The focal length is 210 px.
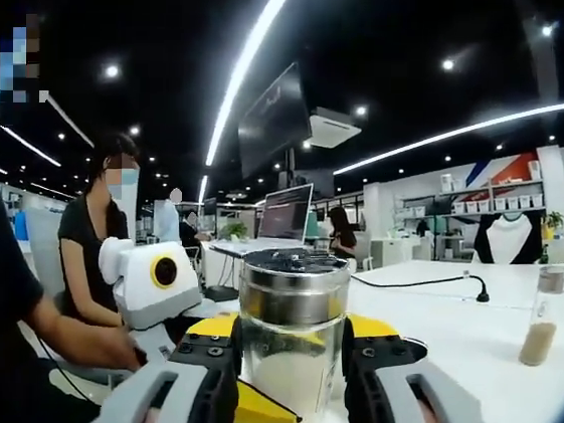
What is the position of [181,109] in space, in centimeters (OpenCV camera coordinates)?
(-169.6, -173.2, 298.8)

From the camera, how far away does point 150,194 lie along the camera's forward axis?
17.663 ft

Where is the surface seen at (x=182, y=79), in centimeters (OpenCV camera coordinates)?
(-140.4, -185.0, 231.6)

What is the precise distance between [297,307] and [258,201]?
5743mm

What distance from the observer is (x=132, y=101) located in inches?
98.50

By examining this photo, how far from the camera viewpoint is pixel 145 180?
17.367 ft

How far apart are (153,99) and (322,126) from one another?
2.751m

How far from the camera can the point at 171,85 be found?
7.850 feet

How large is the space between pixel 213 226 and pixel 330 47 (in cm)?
396.8

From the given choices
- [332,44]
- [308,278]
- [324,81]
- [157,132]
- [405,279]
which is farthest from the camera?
[157,132]

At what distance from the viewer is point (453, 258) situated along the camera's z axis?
3.467m

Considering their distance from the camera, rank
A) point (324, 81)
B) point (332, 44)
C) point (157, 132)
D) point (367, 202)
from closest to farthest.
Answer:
point (332, 44) < point (324, 81) < point (157, 132) < point (367, 202)

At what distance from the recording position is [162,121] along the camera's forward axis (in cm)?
324.0

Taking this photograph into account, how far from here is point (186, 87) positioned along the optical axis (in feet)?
8.200

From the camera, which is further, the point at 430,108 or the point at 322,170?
the point at 430,108

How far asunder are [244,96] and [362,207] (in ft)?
13.638

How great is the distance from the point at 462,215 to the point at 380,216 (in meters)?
2.189

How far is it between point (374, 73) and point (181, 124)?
10.956 ft

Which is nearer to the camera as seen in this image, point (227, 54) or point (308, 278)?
point (308, 278)

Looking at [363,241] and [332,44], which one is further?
[363,241]

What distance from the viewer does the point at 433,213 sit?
3.010 m

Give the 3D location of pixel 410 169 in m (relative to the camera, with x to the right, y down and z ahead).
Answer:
(3.411, -1.173, 4.857)

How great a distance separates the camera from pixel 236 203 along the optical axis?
6.017 m
